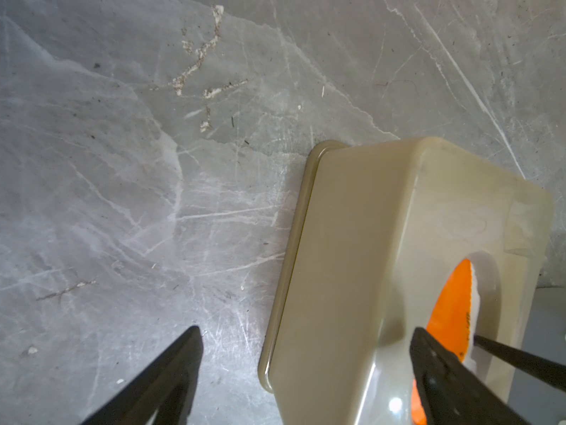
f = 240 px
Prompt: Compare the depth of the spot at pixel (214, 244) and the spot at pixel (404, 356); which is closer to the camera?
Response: spot at pixel (404, 356)

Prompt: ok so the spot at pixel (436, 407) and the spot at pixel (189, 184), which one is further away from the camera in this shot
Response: spot at pixel (189, 184)

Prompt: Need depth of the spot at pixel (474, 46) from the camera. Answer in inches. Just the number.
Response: 8.3

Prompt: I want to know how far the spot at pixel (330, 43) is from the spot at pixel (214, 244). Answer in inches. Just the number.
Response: 6.5

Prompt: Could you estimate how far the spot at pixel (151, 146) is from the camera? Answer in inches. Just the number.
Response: 6.1

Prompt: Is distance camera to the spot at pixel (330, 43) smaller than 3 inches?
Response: Nope.

